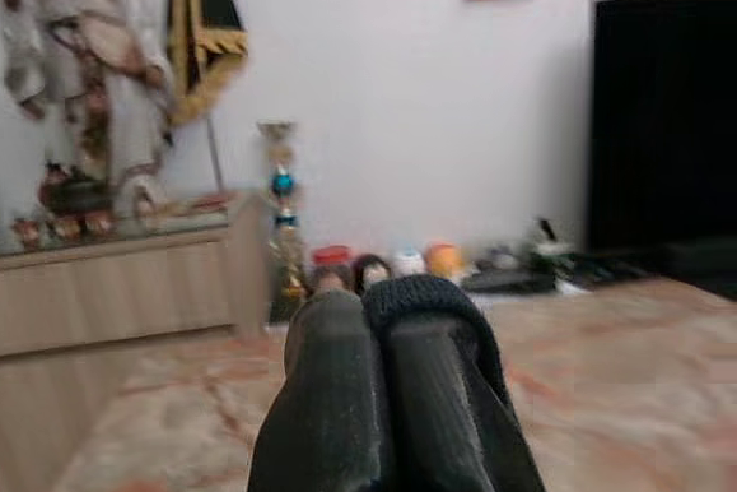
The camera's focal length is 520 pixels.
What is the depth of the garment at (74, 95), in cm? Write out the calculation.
True size: about 35.9 cm
Edge pixels: (13, 95), (172, 95)
Size in the image = 172 - 13 = 159 px
Depth = focal length * true size / size in the image = 520 * 35.9 / 159 = 117.4 cm
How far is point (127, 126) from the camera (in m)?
1.162
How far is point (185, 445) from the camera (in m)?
0.490
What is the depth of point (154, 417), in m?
0.550
